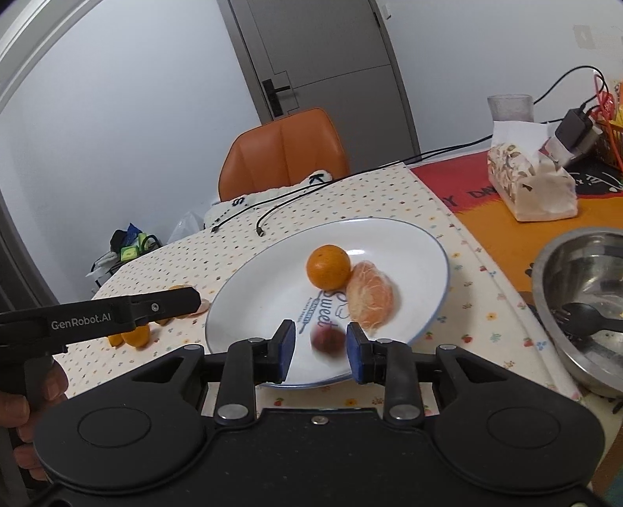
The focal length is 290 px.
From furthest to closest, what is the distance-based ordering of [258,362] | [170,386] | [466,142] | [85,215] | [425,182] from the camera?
[85,215]
[466,142]
[425,182]
[258,362]
[170,386]

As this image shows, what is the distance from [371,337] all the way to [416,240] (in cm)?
9.6

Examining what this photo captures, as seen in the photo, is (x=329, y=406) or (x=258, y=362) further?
(x=329, y=406)

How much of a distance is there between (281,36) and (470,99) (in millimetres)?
1123

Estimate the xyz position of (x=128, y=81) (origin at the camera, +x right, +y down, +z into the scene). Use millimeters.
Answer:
(-1195, -1115, 1384)

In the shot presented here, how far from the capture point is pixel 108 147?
1.575 meters

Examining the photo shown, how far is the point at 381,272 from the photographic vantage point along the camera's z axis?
10.37 inches

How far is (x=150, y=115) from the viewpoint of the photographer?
59.88 inches

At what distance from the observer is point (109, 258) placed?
1.776 meters

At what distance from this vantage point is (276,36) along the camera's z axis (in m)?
1.349

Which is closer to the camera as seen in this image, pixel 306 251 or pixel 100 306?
pixel 100 306

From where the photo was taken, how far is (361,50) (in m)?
1.404

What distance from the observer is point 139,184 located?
5.664 ft

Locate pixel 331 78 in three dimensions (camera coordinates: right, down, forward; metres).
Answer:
(0.112, -1.020, 1.490)

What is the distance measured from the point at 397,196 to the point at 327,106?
1382 mm

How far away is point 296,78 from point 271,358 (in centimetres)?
174.0

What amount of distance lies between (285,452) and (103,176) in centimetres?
228.2

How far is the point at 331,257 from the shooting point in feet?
0.847

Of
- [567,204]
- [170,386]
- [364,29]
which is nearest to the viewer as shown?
[170,386]

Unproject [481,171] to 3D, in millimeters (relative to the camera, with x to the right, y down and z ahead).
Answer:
(284, -139, 417)

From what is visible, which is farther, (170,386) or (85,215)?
(85,215)

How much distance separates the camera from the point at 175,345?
0.939ft

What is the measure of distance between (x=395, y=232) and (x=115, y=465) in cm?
27.1
